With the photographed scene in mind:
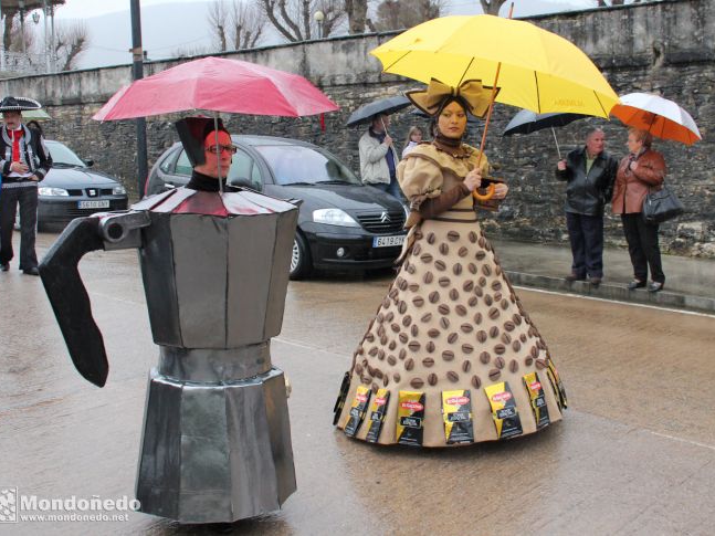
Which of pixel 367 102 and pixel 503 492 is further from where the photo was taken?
pixel 367 102

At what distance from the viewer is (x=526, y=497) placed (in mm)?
4217

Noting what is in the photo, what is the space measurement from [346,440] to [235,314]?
1.64 meters

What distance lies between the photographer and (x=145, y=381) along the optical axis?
6.13 m

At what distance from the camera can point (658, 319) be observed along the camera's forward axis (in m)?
8.56

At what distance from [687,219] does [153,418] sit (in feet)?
32.7

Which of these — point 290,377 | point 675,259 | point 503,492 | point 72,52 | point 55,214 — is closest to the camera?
point 503,492

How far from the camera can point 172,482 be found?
143 inches

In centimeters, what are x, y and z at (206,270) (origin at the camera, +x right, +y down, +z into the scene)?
(-59, 1, 349)

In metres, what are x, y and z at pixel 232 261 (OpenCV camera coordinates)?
(-0.49, -0.03, 3.50)

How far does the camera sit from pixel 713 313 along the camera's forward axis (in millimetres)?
9017

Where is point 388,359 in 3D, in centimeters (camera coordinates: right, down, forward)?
(16, 49, 478)

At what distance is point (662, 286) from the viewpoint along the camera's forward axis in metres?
9.63

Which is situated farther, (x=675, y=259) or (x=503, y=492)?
(x=675, y=259)

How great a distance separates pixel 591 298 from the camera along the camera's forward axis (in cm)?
973

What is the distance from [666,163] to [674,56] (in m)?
1.41

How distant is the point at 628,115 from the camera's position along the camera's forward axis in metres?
9.06

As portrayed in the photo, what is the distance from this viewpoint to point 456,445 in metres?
4.63

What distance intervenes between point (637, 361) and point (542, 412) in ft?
7.28

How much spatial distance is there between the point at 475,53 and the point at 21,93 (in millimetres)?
24672

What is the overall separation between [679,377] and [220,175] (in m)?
4.09

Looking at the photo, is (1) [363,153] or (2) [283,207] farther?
(1) [363,153]

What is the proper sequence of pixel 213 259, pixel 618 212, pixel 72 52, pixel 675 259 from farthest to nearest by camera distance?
pixel 72 52 > pixel 675 259 > pixel 618 212 > pixel 213 259
